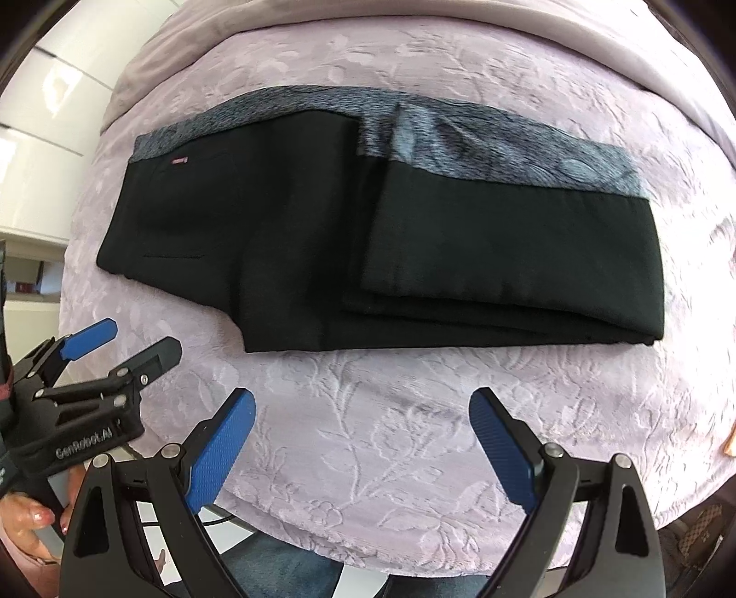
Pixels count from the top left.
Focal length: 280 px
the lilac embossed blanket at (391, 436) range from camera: 18.0 cm
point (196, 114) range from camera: 21.8 cm
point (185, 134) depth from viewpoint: 20.8 cm
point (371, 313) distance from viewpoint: 16.6 cm
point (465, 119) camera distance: 16.2 cm
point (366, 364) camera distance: 18.9 cm
